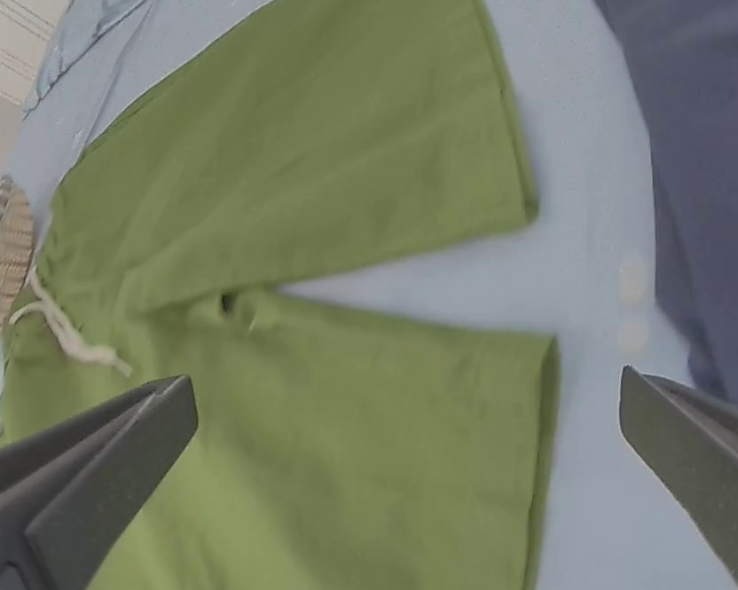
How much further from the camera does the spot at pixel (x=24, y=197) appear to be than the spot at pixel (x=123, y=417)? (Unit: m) 0.466 m
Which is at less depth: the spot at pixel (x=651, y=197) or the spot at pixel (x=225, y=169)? The spot at pixel (x=651, y=197)
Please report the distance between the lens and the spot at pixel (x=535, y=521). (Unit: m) 0.145 m
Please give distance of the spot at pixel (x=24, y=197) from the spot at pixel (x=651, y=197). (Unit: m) 0.707 m
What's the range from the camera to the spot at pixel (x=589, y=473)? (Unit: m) 0.139 m
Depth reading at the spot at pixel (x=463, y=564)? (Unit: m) 0.151 m
